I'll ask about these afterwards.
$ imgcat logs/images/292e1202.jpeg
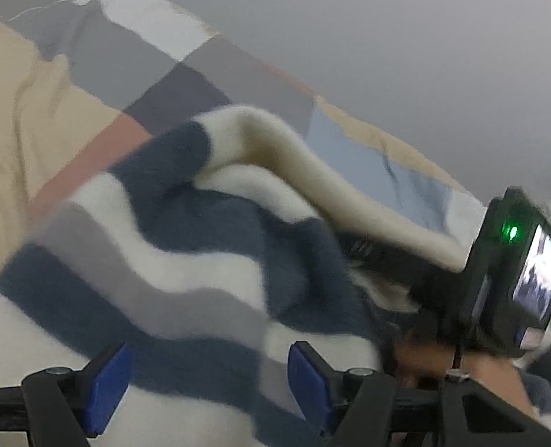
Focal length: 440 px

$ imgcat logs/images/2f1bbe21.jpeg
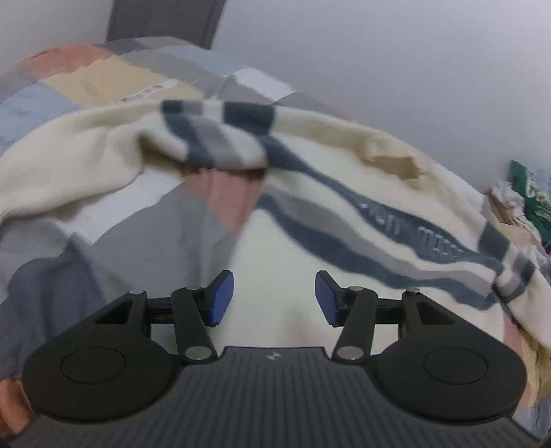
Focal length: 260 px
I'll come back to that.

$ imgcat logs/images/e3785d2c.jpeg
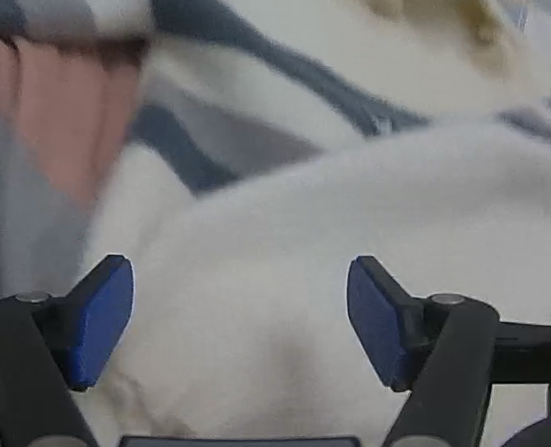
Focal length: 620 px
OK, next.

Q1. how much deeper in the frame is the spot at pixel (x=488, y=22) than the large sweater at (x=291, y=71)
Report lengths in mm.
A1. 231 mm

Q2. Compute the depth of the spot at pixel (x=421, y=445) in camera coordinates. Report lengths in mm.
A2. 67 mm

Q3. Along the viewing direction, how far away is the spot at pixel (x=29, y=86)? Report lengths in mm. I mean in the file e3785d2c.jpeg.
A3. 266 mm

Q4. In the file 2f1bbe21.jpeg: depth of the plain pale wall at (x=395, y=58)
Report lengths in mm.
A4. 900 mm

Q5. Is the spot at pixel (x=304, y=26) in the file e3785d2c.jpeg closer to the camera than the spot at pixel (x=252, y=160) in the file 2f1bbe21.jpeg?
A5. no

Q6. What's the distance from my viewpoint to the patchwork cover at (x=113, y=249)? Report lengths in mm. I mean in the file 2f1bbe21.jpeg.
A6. 203 mm

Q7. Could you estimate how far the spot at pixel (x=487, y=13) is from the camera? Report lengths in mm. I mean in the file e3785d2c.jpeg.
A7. 527 mm

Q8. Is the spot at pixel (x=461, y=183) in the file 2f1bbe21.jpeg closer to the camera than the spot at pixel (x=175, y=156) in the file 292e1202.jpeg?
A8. no

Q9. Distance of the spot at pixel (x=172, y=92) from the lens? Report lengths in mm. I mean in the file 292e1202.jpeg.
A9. 447 mm

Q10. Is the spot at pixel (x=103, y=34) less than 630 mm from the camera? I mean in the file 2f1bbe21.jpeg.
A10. no

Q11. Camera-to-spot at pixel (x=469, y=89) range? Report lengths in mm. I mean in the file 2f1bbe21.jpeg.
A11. 819 mm

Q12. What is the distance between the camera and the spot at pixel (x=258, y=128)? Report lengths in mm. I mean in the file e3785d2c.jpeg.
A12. 296 mm

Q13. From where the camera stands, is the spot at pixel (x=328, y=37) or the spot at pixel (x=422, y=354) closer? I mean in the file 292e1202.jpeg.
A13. the spot at pixel (x=422, y=354)

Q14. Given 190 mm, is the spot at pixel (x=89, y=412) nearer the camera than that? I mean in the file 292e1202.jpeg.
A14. yes

